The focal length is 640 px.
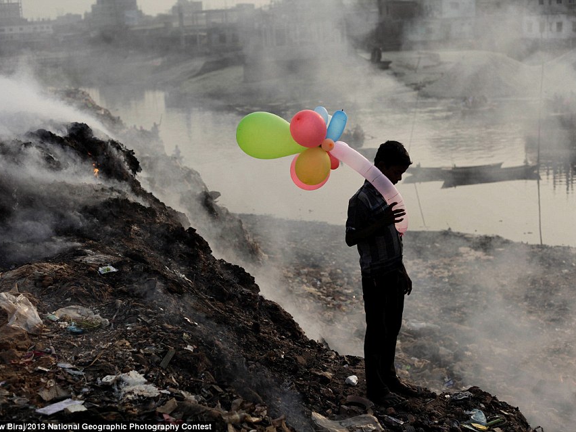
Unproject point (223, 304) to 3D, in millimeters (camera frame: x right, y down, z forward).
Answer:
(-420, 576, 4177)

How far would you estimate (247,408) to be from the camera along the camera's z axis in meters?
3.02

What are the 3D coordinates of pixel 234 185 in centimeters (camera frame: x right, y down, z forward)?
(-139, -79, 1663)

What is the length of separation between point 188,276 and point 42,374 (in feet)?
5.77

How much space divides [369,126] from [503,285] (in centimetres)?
2115

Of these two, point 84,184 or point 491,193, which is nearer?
point 84,184

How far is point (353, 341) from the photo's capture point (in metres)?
6.58

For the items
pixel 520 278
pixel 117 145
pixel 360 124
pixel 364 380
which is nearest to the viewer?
pixel 364 380

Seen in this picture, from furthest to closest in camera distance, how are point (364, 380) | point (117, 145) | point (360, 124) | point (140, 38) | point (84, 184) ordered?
point (140, 38), point (360, 124), point (117, 145), point (84, 184), point (364, 380)

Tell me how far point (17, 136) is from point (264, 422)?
13.7ft

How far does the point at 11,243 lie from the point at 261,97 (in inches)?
1421

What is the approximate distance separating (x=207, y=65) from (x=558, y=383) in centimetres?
4171

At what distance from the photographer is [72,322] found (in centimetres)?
334

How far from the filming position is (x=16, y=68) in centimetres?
2663

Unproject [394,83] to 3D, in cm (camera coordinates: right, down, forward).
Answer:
(650, -808, 3914)

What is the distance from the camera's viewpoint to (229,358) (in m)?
3.37

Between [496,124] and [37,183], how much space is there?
26.5 meters

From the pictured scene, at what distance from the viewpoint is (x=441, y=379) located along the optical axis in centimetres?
589

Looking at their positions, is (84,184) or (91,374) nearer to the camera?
(91,374)

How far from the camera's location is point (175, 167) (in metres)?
9.12

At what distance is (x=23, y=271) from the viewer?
3.77m

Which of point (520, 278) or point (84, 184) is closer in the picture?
point (84, 184)

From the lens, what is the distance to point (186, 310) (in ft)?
12.2
